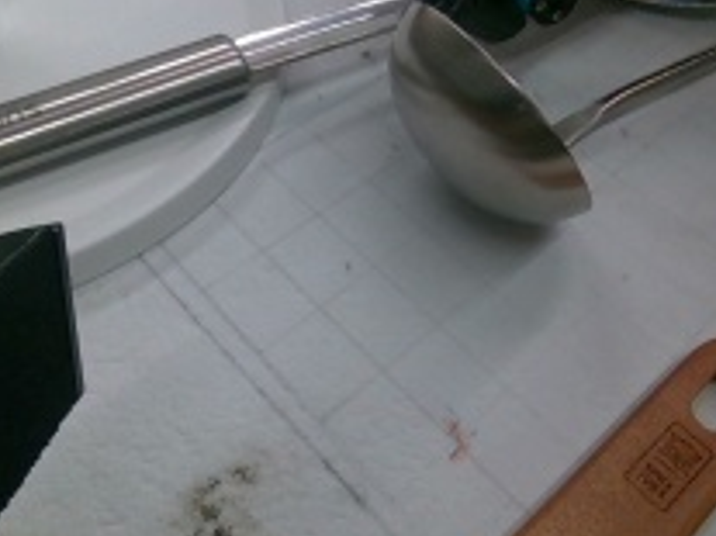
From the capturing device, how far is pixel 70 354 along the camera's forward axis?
0.094 meters

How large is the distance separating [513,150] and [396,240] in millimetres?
50

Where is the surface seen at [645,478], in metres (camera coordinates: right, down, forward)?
(0.063, 0.046, 0.167)

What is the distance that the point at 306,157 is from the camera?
22.6 cm

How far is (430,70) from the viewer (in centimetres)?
17.5

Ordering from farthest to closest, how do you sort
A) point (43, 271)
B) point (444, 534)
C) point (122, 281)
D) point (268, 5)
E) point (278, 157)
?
point (268, 5) → point (278, 157) → point (122, 281) → point (444, 534) → point (43, 271)

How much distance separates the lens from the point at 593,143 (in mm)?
236

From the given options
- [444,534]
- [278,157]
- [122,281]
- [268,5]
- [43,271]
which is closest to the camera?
[43,271]

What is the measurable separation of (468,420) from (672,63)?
0.160m

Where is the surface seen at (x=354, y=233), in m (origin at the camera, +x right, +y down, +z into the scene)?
(-0.001, -0.010, 0.211)

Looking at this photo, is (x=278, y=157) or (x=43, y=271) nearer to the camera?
(x=43, y=271)

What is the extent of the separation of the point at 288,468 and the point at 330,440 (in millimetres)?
11

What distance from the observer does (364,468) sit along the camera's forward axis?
0.173 metres

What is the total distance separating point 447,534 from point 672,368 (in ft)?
0.239

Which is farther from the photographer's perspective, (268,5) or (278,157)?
(268,5)

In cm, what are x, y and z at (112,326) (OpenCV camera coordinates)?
(-6.2, 1.4, 19.0)

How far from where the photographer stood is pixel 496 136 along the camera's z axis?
171 mm

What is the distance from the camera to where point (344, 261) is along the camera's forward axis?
0.205m

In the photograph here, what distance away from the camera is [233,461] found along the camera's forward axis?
173 millimetres

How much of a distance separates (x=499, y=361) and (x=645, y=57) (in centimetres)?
13.9

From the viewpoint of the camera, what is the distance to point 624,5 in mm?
280

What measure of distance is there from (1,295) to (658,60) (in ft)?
0.803

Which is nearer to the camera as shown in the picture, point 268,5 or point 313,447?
point 313,447
